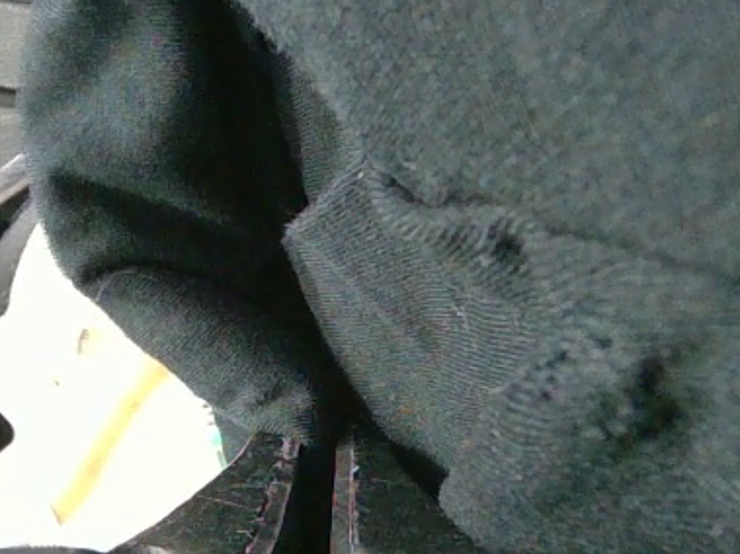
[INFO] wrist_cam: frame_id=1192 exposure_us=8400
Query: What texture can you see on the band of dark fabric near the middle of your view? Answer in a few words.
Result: Fine ribbed lines
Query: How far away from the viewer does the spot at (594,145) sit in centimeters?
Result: approx. 5.6 centimetres
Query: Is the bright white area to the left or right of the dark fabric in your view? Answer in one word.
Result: Left
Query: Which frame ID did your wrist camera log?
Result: The logged frame ID is 1192.
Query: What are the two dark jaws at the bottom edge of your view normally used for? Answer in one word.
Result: Gripping
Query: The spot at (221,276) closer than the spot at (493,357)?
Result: no
